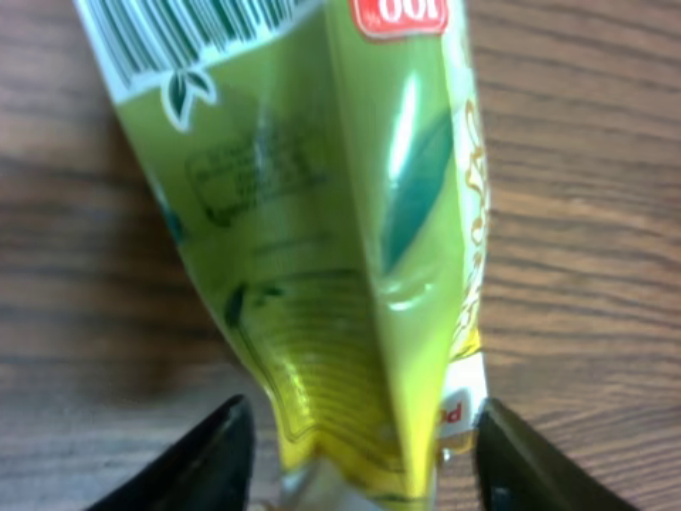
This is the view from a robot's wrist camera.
Prompt: The point at <214, 196> — depth? Tell me briefly.
Response: 82 millimeters, roughly.

Prompt: The point at <660, 372> — depth? Tell me briefly.
Response: 173 millimeters, roughly.

Prompt: The point at <361, 233> — depth? Tell me briefly.
Response: 73 millimeters, roughly.

